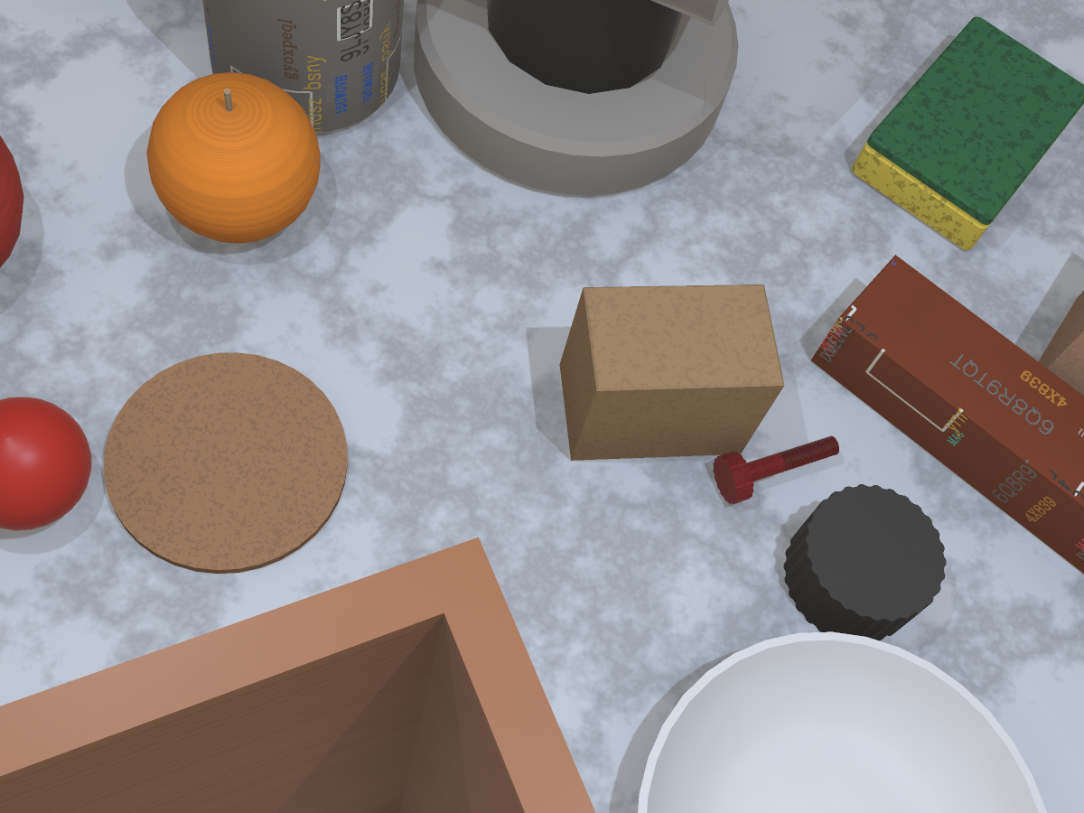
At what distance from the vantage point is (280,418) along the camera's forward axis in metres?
0.51

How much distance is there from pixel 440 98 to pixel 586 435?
0.17 metres

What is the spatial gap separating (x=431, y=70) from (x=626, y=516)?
0.666 feet

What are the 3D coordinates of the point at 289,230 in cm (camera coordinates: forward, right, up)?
(55.0, -10.3, 7.2)

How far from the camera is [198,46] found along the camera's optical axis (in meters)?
0.59

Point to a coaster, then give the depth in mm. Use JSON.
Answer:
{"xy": [226, 462], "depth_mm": 497}

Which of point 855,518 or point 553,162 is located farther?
point 553,162

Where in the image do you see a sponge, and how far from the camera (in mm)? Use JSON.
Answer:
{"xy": [969, 132], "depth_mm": 587}

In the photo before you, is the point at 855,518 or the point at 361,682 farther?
the point at 855,518

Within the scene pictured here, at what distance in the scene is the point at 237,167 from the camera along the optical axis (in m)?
0.50

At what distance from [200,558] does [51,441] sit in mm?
67

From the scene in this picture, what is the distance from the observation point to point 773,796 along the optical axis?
1.539 feet

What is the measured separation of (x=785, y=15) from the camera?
0.64 metres

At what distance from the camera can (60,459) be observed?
0.45 metres

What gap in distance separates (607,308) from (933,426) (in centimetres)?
14.5

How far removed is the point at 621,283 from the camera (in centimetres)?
56.0

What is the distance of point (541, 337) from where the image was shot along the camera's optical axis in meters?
0.54

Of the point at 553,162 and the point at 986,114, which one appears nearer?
the point at 553,162

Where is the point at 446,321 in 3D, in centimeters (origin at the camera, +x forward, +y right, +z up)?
(54.1, -3.8, 3.4)
